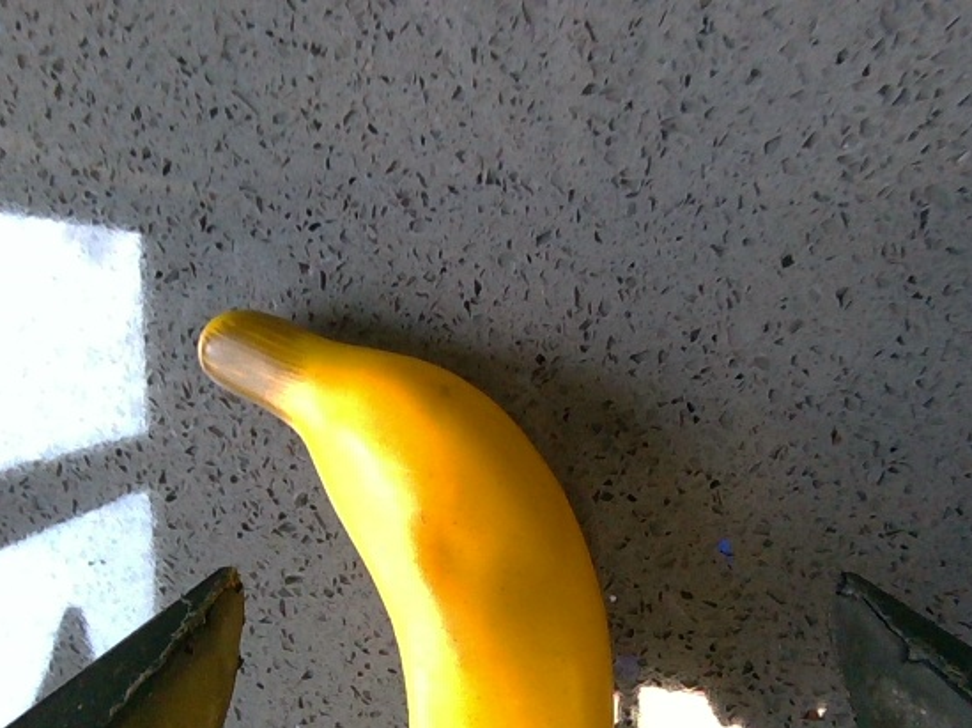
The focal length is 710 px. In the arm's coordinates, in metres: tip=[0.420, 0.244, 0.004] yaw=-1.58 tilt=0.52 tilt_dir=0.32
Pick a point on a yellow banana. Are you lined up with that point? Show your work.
Yellow banana: at (455, 514)
Spot straight below the gripper: (543, 564)
Gap right in the picture ≈ -0.015 m
Gap up in the picture ≈ 0.009 m
Picture right, in the arm's axes = (cos(yaw), sin(yaw)) = (cos(-1.58), sin(-1.58)) = (-0.009, -1.000)
Picture up, in the arm's axes = (-sin(yaw), cos(yaw)) = (1.000, -0.009)
Move = gap right · picture right + gap up · picture up = -0.015 · (-0.009, -1.000) + 0.009 · (1.000, -0.009) = (0.009, 0.015) m
New position = tip + move = (0.420, 0.244) + (0.009, 0.015) = (0.429, 0.259) m
Distance to move = √(0.009² + 0.015²) = 0.017 m
Lined up (within 0.02 m)? 0.017 < 0.02, so yes
